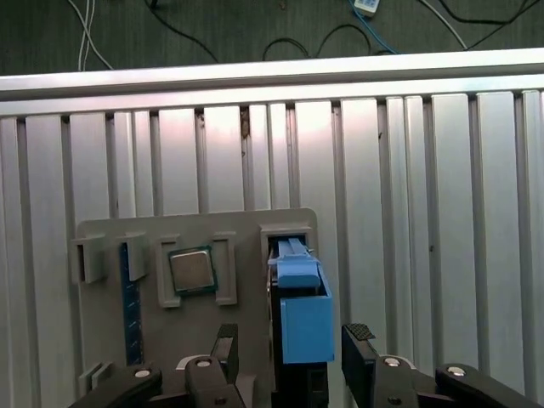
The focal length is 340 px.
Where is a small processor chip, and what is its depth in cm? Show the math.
Pixel: (193, 270)
Edges: (189, 249), (196, 292)
Apparent span = √((196 − 189)² + (292 − 249)²) = 44 px
Physical span ≈ 3.6 cm
Depth = focal length × physical span / apparent span = 340 × 3.6 / 44 = 27.8 cm
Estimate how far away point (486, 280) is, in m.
0.293
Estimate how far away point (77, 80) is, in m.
0.296
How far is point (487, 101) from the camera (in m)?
0.293
